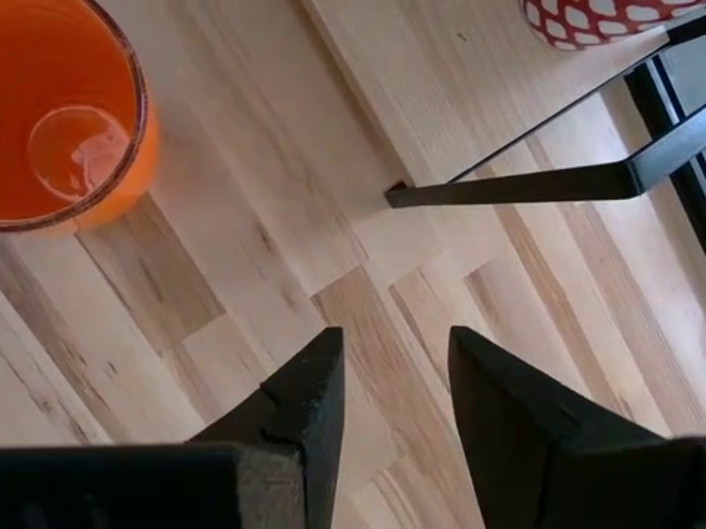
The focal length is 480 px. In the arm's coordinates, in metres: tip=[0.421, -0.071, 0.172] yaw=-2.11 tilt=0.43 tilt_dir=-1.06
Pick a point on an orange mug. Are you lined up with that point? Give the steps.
Orange mug: pixel (19, 125)
Going straight down, the gripper lands at: (308, 302)
Error right in the picture ~ -0.143 m
Error up in the picture ~ 0.088 m
Picture right, in the arm's axes = (cos(yaw), sin(yaw)) = (cos(-2.11), sin(-2.11)) = (-0.513, -0.858)
Picture up, in the arm's axes = (-sin(yaw), cos(yaw)) = (0.858, -0.513)
Move = error right * picture right + error up * picture up = -0.143 * (-0.513, -0.858) + 0.088 * (0.858, -0.513) = (0.149, 0.078) m
Goal = tip + move = (0.421, -0.071) + (0.149, 0.078) = (0.570, 0.007) m
Distance to move = sqrt(0.149**2 + 0.078**2) = 0.168 m
Lined up (within 0.02 m)? 0.168 >= 0.02, so no
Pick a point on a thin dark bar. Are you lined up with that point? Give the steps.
Thin dark bar: pixel (690, 28)
Going straight down, the gripper lands at: (308, 302)
Error right in the picture ~ 0.223 m
Error up in the picture ~ 0.164 m
Picture right, in the arm's axes = (cos(yaw), sin(yaw)) = (cos(-2.11), sin(-2.11)) = (-0.513, -0.858)
Picture up, in the arm's axes = (-sin(yaw), cos(yaw)) = (0.858, -0.513)
Move = error right * picture right + error up * picture up = 0.223 * (-0.513, -0.858) + 0.164 * (0.858, -0.513) = (0.026, -0.275) m
Goal = tip + move = (0.421, -0.071) + (0.026, -0.275) = (0.447, -0.346) m
Distance to move = sqrt(0.026**2 + (-0.275)**2) = 0.276 m
Lined up (within 0.02 m)? 0.276 >= 0.02, so no
